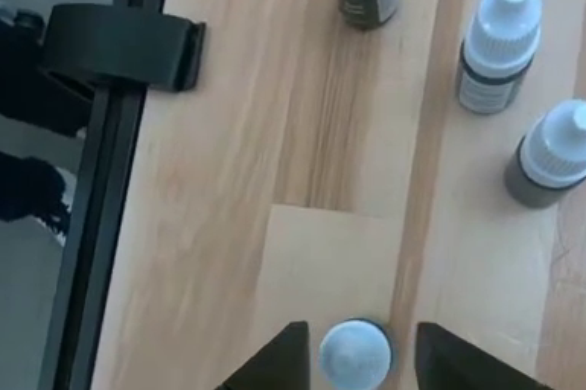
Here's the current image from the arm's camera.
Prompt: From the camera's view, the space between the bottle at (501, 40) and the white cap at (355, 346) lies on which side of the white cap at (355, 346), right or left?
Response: right

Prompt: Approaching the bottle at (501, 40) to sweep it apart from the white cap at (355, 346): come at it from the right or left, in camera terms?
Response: left

